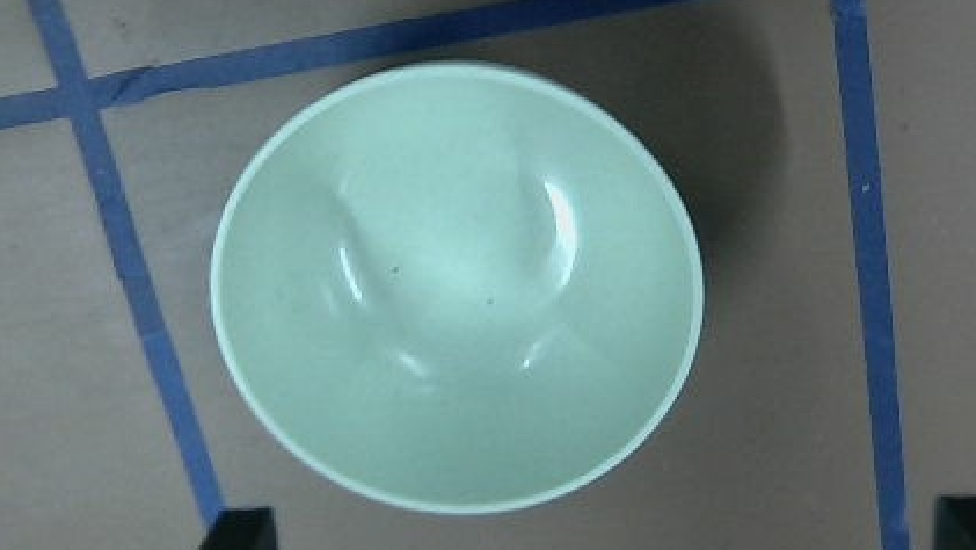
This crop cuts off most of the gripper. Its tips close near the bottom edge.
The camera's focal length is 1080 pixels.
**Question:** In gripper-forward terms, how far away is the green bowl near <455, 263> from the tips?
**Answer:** 18.9 cm.

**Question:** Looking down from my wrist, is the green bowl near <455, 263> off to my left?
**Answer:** Yes.

